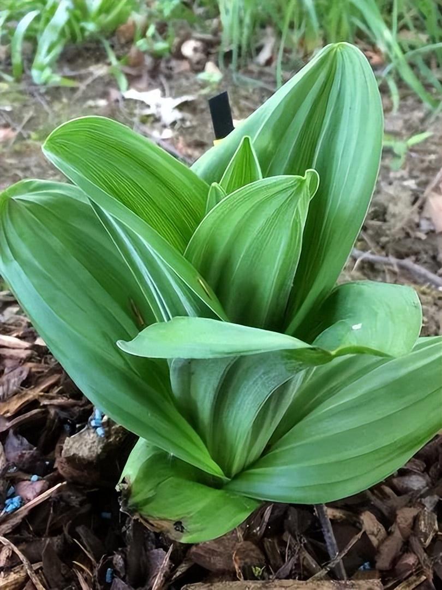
From where this photo was taken, how far away is the broad green leaf seen at x=322, y=145?
Answer: The broad green leaf seen at x=322, y=145 sits about 57.5 cm away.
From where this photo was taken, how far away is the green plant seen at x=403, y=146?
Answer: The green plant seen at x=403, y=146 sits about 101.8 cm away.
From where this photo was taken, how far away is pixel x=112, y=85?
Answer: Pixel x=112, y=85 sits about 110.0 cm away.
